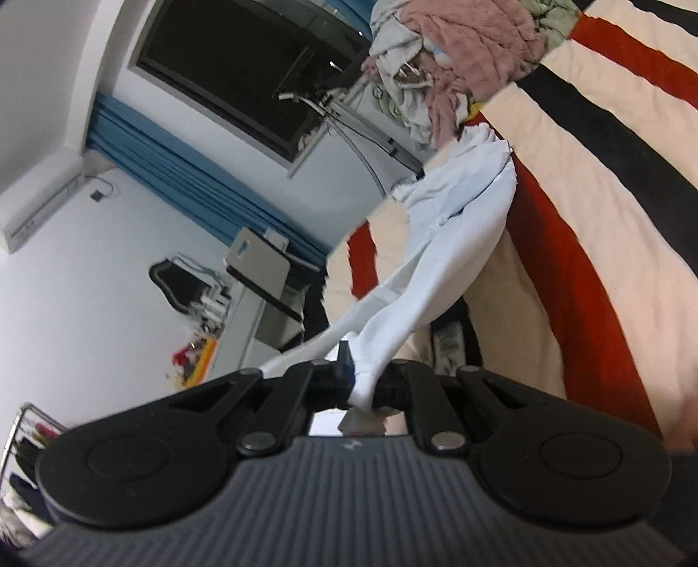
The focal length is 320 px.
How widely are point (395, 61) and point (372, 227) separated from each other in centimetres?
77.0

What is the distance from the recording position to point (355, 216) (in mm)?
2175

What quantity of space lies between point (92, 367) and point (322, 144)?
180.6cm

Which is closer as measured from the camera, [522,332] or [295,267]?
[522,332]

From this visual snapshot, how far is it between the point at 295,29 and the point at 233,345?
1795mm

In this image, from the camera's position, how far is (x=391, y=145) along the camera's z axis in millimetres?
1535

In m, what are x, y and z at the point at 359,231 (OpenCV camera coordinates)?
(0.013, -0.107, 0.870)

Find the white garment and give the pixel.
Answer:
(440, 252)

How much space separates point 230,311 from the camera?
166.3cm

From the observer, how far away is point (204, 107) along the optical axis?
1745mm

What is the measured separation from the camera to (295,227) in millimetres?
2237

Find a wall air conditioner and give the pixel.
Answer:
(39, 205)

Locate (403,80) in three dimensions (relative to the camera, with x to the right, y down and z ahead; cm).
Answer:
(19.5, -76.2, 112.5)

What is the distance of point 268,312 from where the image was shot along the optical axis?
1777mm

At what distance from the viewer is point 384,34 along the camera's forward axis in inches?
42.37

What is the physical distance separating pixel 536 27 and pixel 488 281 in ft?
3.70

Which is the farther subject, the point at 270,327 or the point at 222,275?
the point at 222,275

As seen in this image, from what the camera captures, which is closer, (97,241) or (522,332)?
(522,332)

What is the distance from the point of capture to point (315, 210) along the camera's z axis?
7.175 feet

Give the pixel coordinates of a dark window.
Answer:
[243, 75]
